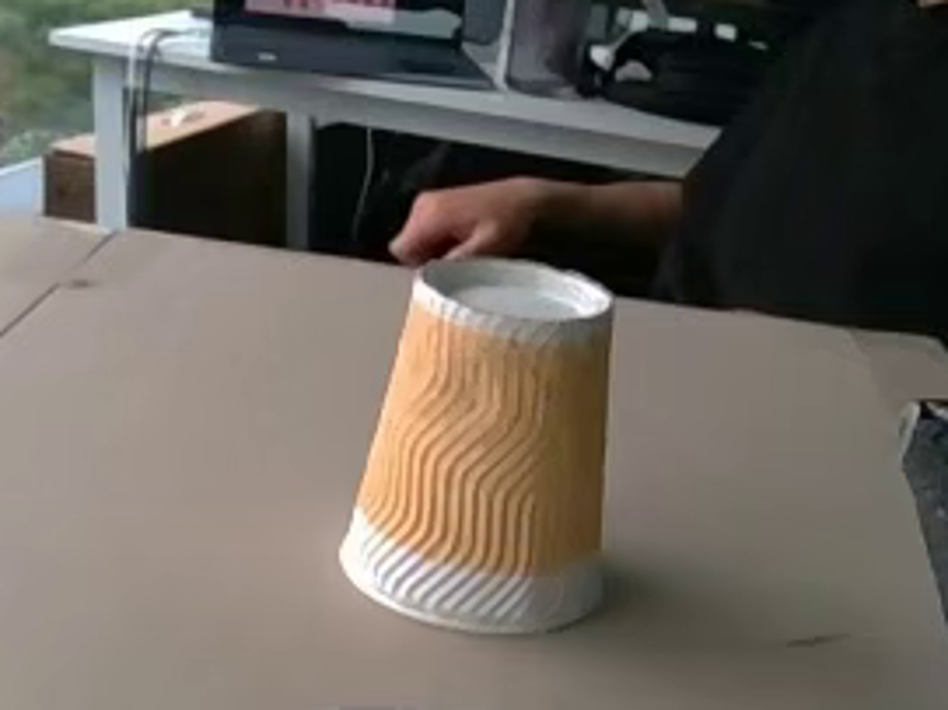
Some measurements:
* **the cup near 477,522 - width:** 60 millimeters.
* **the cup near 477,522 overall length:** 101 millimeters.
* **depth of the cup near 477,522:** 357 millimeters.
